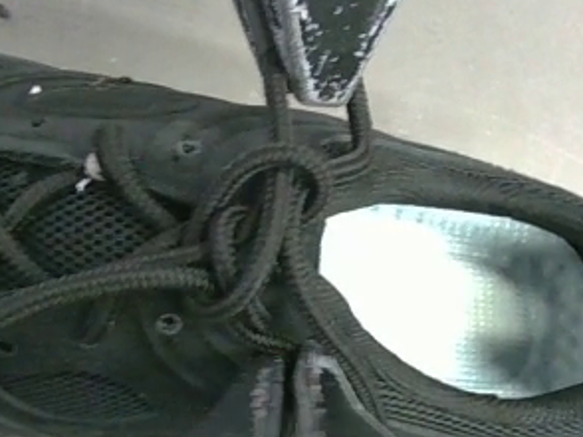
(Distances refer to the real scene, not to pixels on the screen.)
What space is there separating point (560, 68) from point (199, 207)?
0.215 metres

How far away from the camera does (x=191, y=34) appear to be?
254 mm

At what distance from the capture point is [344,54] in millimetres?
136

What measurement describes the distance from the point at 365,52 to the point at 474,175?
0.160 ft

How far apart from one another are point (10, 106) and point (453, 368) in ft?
0.409

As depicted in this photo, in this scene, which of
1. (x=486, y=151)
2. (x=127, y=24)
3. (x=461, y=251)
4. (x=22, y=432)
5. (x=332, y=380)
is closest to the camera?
(x=332, y=380)

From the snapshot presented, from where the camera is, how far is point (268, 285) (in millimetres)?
129

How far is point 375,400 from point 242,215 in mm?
47

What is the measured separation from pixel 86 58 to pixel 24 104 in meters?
0.091

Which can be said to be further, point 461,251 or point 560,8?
point 560,8

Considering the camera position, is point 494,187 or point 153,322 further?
point 494,187

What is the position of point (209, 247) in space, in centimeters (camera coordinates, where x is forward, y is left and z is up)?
(12.6, 1.3, -0.5)

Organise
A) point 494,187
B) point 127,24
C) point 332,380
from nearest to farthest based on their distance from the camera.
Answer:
point 332,380 < point 494,187 < point 127,24

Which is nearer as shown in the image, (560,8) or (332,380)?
(332,380)

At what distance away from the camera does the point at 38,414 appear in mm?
147

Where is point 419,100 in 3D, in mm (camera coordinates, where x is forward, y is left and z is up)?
(277, -45, 41)

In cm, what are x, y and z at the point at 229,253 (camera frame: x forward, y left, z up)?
(12.4, 1.0, -0.6)

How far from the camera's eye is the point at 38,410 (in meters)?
0.147

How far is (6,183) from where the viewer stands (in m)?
0.141

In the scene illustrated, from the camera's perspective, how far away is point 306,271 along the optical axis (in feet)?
0.430

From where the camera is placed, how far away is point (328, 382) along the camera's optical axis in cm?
12.0

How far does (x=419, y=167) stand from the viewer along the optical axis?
0.553 feet

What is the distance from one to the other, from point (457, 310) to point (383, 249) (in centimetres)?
2.7
